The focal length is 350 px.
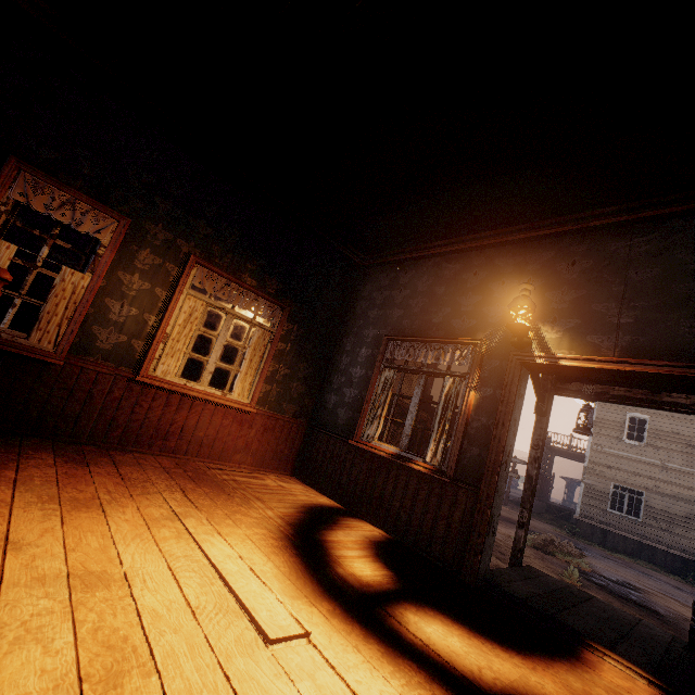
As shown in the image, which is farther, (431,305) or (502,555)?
(502,555)

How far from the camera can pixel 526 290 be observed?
398cm

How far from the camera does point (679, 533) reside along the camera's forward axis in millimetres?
16953

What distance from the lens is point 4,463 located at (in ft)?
8.78

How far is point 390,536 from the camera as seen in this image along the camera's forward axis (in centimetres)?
388

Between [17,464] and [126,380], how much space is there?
1.36 metres

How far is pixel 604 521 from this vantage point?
18641mm

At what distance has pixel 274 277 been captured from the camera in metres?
5.19

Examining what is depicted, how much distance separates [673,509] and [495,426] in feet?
70.4

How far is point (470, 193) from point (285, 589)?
164 inches

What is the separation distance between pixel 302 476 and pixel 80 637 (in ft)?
13.7

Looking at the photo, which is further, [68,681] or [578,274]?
[578,274]

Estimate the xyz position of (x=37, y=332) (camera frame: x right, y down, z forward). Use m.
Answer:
(-3.07, -0.15, 3.44)

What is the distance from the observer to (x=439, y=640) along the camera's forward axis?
84.5 inches

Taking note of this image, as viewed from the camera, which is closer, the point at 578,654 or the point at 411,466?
the point at 578,654

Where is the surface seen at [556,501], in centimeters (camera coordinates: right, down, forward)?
(3568, 2623, 5931)

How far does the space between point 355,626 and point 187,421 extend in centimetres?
328

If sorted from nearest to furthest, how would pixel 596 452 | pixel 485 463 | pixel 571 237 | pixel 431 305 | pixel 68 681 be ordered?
pixel 68 681
pixel 485 463
pixel 571 237
pixel 431 305
pixel 596 452

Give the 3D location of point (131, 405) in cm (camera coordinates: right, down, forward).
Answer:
(-250, 67, 402)

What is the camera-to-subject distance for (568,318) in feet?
11.6

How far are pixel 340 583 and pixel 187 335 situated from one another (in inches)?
130

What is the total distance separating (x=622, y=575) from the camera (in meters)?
11.9

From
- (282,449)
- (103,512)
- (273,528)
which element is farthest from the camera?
(282,449)
